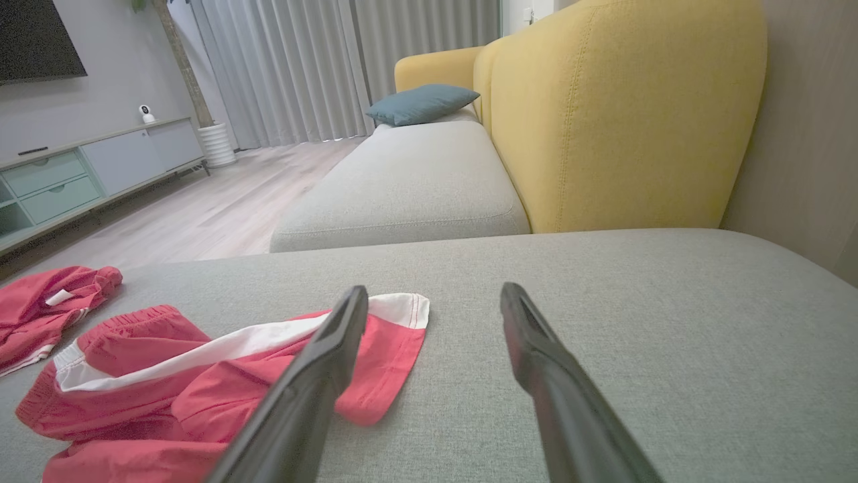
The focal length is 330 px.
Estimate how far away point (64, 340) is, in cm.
37.3
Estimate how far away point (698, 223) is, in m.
0.56
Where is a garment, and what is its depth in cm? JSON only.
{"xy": [147, 393], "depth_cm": 22.7}
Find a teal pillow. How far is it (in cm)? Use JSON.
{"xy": [415, 106], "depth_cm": 161.3}
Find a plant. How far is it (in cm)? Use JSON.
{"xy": [192, 91], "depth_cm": 294.2}
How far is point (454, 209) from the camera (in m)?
0.66
